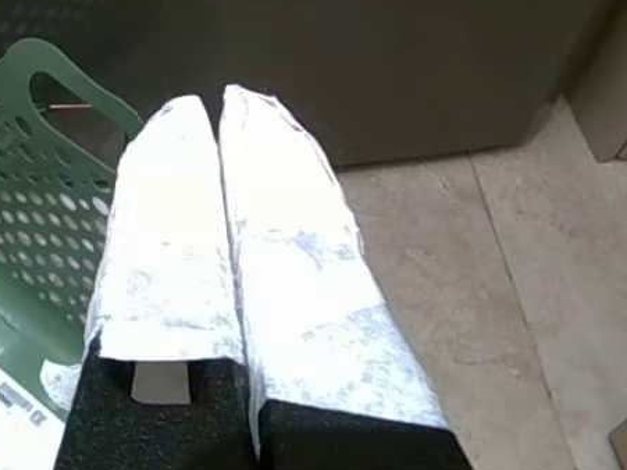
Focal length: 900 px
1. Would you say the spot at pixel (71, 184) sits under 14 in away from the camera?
no
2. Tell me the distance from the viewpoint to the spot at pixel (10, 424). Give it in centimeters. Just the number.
75.8
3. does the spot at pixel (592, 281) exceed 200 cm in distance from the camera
no
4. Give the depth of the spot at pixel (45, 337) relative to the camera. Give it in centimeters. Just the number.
79.5
